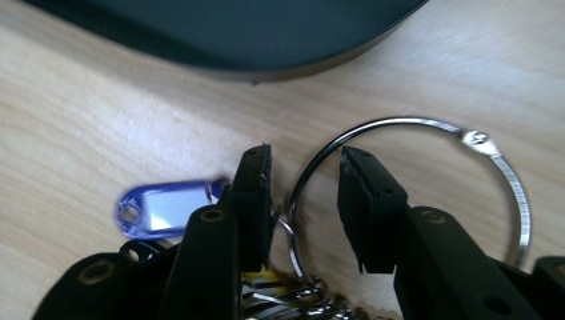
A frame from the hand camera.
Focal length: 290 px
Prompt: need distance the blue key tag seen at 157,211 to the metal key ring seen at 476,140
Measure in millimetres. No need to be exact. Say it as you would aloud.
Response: One hundred twenty-four millimetres

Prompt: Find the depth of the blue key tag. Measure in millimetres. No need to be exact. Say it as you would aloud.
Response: One hundred sixteen millimetres

